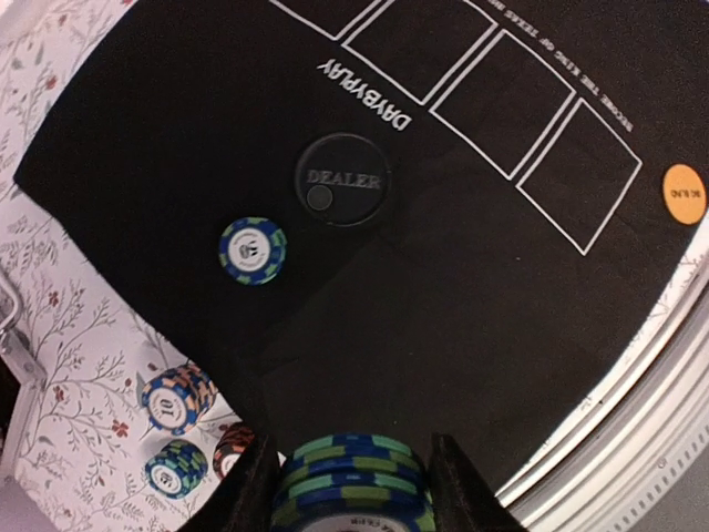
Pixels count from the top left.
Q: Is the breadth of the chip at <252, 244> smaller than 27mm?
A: no
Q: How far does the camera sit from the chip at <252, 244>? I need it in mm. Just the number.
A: 226
